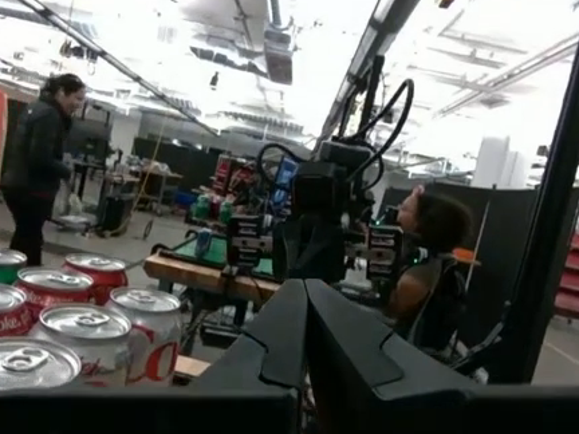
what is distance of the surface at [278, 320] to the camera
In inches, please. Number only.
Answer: 3.1
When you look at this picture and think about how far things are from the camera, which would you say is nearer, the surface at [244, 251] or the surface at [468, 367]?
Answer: surface at [244, 251]
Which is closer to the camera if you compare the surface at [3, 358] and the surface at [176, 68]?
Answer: surface at [3, 358]
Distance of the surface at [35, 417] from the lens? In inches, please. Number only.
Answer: 1.3
